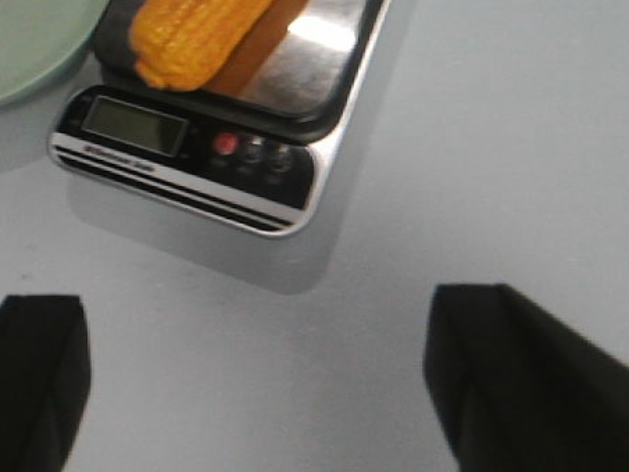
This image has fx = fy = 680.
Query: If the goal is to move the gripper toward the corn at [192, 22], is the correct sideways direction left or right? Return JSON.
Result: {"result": "left"}
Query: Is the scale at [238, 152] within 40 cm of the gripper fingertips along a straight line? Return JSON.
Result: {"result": true}
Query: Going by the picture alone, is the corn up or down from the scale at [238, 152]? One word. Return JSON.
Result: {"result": "up"}
